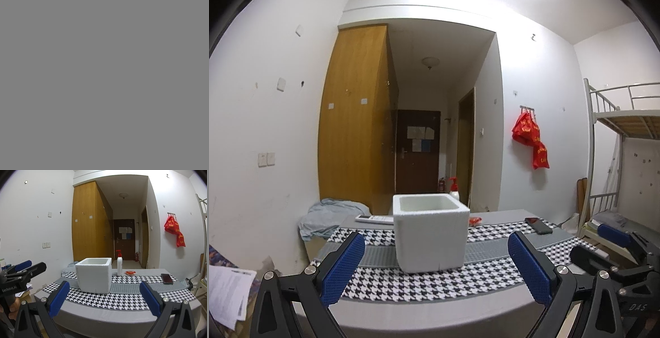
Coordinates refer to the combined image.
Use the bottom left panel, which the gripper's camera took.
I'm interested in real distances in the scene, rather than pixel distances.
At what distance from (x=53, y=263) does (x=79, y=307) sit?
1278 mm

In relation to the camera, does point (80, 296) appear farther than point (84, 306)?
Yes

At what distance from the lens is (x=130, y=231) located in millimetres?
3895

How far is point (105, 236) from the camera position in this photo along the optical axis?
245.7 cm

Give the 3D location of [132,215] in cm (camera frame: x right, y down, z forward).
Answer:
(140.1, -193.9, 372.5)

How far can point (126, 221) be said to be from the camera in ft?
12.67

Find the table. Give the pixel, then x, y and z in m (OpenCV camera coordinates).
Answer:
(118, 319), at (0.054, 0.241, 0.239)

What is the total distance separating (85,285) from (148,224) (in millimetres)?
2284

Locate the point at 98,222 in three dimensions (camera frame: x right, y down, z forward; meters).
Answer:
(-0.110, -0.743, 1.881)

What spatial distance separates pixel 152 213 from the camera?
157.5cm

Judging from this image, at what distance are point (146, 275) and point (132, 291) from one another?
0.848 feet

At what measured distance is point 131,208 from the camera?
140.37 inches

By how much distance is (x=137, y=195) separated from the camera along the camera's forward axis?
221.8 cm

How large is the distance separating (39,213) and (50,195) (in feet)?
1.45

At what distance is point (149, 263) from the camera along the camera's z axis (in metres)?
2.01

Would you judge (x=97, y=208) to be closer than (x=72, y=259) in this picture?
Yes

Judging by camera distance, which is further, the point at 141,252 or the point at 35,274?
the point at 141,252

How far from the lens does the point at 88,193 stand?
62.32 inches
